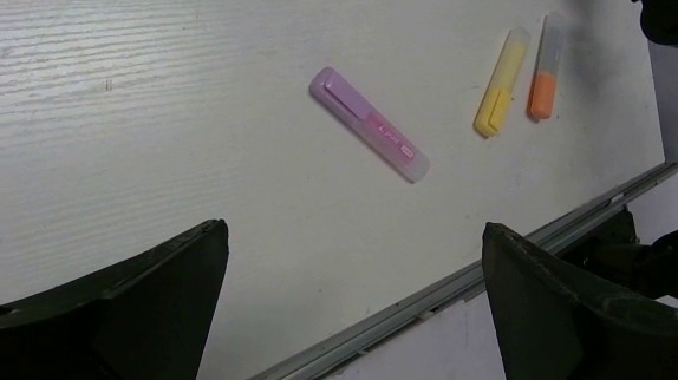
Would rotating the camera to the left push the yellow highlighter at x=491, y=113 further from the centre of view?
(A) no
(B) yes
-> B
If the arm was aimed at the yellow highlighter at x=491, y=113 but stopped at the slim lilac highlighter at x=332, y=90, on which side of its target did it miss, left or right?
(A) left
(B) right
-> A
